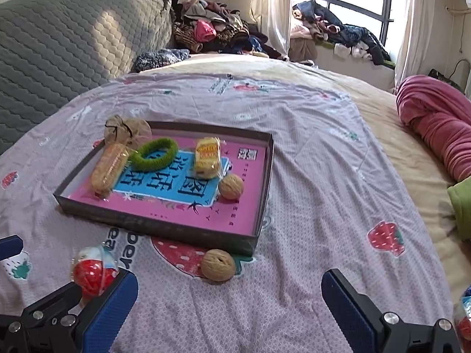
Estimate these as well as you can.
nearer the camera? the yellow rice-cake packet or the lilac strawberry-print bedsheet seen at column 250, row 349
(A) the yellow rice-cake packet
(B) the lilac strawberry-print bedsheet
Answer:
(B)
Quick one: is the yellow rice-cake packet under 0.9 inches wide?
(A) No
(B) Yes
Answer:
(A)
